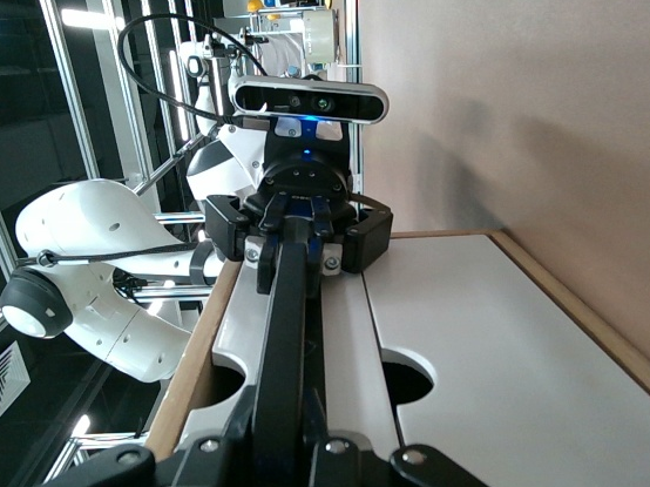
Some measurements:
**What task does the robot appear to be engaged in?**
Possibly opening or closing a drawer

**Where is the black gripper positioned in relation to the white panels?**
The black gripper is in front of the white panels.

**For this image, is the spot at pixel (521, 356) less than 9.8 centimeters away from the camera? Reply YES or NO.**
NO

**Say the depth of the spot at (340, 353). No need to be exact. Reply in plain English.**
I'd estimate 20 centimeters.

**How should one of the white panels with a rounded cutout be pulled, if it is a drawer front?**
It should be gripped gently at the edge of the cutout and pulled straight outward.

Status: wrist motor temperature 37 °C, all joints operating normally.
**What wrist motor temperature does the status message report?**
The reported wrist motor temperature is 37 °C.

